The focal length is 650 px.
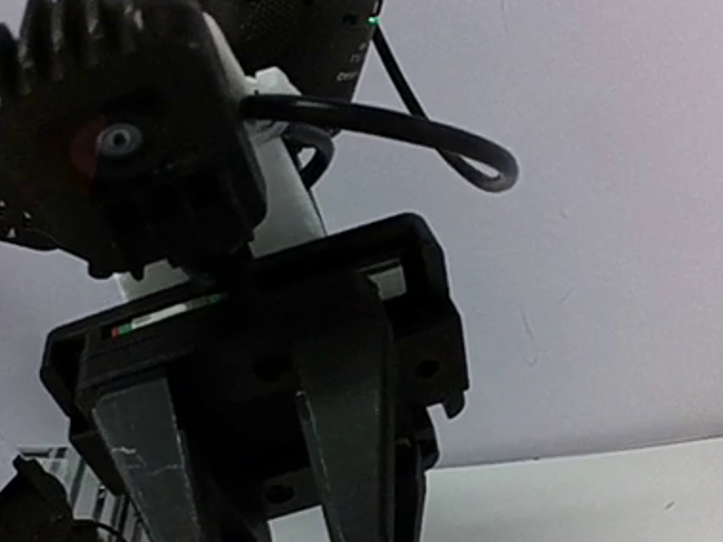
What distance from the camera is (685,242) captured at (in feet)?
1.912

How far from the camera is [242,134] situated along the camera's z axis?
0.101 m

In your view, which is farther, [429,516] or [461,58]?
[429,516]

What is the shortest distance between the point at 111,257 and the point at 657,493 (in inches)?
25.38

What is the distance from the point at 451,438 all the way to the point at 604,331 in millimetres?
188

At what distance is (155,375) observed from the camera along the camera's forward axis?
5.17 inches

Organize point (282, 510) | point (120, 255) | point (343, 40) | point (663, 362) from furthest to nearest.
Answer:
point (663, 362) > point (343, 40) > point (282, 510) > point (120, 255)

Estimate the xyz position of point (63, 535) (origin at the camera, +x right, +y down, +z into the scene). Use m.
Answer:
(-0.217, 0.188, 0.413)

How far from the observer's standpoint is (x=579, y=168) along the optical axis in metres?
0.540

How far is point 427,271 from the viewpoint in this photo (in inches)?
6.03

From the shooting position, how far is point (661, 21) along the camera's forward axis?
1.603ft

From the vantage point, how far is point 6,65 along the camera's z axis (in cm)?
7.6

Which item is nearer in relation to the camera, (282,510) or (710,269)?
(282,510)

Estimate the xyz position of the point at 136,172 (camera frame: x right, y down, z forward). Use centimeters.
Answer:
(-3.4, -1.5, 9.5)

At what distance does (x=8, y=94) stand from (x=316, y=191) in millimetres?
448

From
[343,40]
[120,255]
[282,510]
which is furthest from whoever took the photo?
[343,40]

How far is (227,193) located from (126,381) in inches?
2.09

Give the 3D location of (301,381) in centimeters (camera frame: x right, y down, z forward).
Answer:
(-1.2, 2.2, 12.7)

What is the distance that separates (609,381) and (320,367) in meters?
0.587

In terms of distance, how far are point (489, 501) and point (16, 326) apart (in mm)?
485

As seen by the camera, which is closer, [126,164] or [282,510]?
[126,164]

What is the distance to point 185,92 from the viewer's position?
0.087m

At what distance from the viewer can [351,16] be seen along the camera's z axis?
18.2cm
